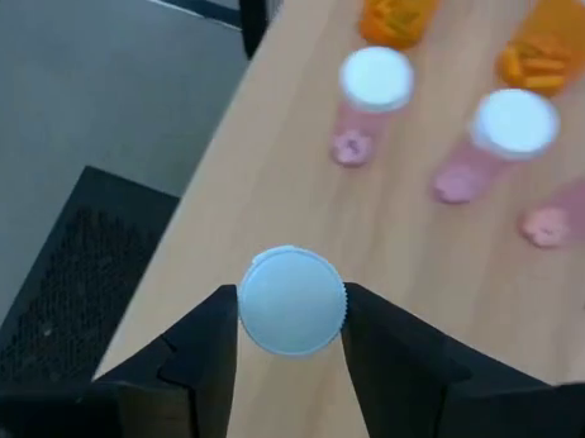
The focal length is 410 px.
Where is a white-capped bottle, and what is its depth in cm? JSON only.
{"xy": [291, 300], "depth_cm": 9.7}
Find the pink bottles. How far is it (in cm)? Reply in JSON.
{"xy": [367, 104], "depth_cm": 15.6}
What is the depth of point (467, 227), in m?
0.199
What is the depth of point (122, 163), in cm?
124.0
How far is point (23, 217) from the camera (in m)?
1.219
